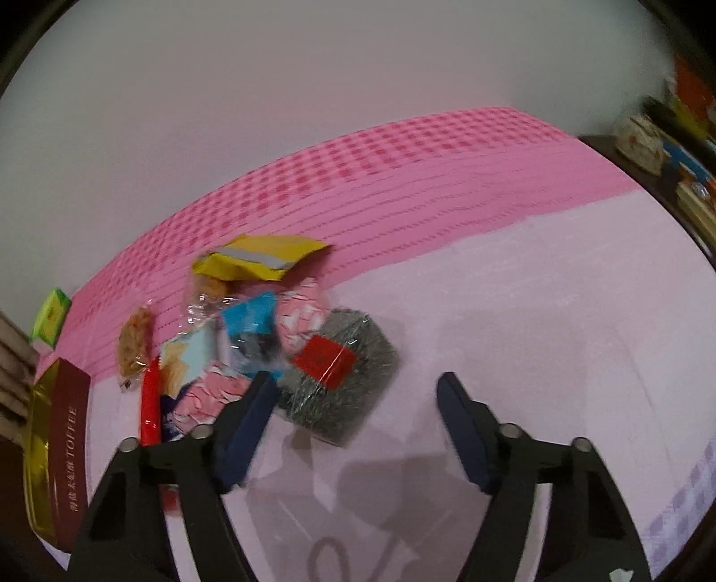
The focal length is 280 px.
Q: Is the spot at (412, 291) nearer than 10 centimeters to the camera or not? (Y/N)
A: N
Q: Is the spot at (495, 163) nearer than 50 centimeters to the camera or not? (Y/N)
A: Y
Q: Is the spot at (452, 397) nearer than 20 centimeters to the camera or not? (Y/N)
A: Y
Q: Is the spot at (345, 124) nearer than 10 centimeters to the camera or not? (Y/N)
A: N
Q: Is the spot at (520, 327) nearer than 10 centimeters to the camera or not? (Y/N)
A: N
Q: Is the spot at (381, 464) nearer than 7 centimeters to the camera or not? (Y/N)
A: N
